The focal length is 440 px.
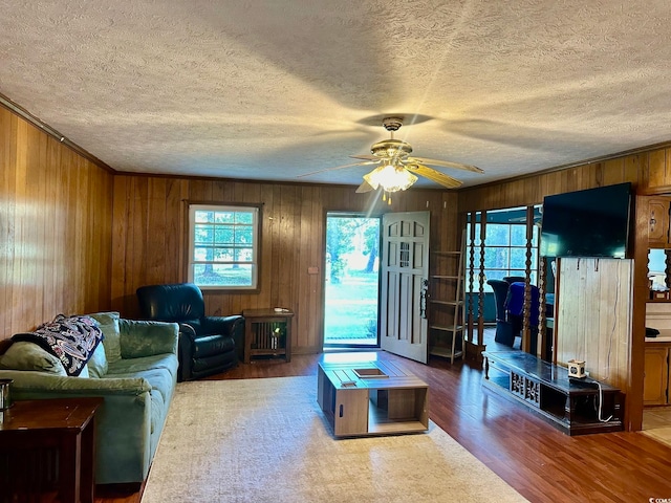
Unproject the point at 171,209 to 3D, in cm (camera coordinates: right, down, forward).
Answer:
(-216, -56, 584)

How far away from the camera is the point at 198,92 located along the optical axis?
2.58 meters

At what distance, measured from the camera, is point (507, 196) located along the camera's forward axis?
5.53 metres

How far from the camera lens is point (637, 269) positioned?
3738 millimetres

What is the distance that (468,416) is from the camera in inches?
159

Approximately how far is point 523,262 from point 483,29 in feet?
27.1

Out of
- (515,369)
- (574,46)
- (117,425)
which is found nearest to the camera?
(574,46)

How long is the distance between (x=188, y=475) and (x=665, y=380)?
4467mm

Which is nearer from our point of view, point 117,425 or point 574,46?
point 574,46

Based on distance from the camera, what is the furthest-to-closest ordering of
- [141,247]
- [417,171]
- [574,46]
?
1. [141,247]
2. [417,171]
3. [574,46]

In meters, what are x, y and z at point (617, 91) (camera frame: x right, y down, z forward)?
(1.53, -0.87, 2.41)

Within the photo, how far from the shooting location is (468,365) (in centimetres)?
588

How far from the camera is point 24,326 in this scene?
10.4ft

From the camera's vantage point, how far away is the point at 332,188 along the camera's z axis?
6.36 m

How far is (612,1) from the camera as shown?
155 cm

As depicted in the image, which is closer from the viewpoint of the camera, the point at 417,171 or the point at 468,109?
the point at 468,109

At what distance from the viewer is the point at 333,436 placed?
350cm

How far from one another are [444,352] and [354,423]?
3036mm

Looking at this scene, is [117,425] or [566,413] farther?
[566,413]

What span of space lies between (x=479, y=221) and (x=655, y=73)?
4.75 m

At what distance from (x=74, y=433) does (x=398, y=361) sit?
4471 mm

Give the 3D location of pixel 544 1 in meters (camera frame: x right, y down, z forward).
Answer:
(0.73, -0.88, 1.56)

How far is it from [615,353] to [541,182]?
1.97 metres
